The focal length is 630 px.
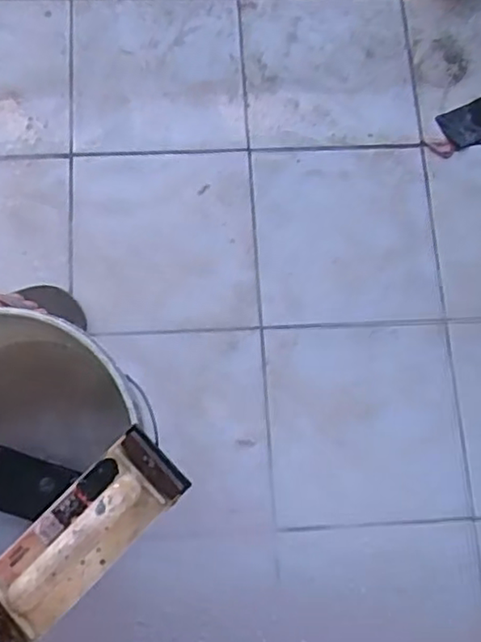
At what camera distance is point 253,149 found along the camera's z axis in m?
1.06

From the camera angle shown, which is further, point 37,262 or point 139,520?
point 37,262

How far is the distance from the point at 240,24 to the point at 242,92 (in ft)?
0.43

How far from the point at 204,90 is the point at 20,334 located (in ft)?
1.78

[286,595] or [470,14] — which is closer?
[286,595]

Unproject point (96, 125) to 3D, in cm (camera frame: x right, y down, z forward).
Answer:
(-25.3, -34.4, 107.0)

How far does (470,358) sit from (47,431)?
0.68 metres

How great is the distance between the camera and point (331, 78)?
109.8 centimetres

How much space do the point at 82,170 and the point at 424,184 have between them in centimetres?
59.4

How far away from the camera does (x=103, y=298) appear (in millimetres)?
1020

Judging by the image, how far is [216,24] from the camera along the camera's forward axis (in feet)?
3.62

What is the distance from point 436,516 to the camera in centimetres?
103.6

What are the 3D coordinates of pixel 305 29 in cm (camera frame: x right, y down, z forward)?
(12.0, -52.8, 111.0)

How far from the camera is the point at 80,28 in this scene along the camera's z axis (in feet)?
3.60

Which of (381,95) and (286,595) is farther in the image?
(381,95)

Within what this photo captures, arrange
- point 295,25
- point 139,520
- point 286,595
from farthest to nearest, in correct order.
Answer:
point 295,25, point 286,595, point 139,520

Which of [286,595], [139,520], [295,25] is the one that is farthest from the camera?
[295,25]

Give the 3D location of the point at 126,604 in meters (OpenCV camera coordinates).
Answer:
(-0.171, 0.418, 0.977)

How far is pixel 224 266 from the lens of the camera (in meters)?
1.06

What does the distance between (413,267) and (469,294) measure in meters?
0.11

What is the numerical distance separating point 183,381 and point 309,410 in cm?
21.0

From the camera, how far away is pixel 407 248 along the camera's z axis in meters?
1.08

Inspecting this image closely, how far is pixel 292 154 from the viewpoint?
1075 millimetres
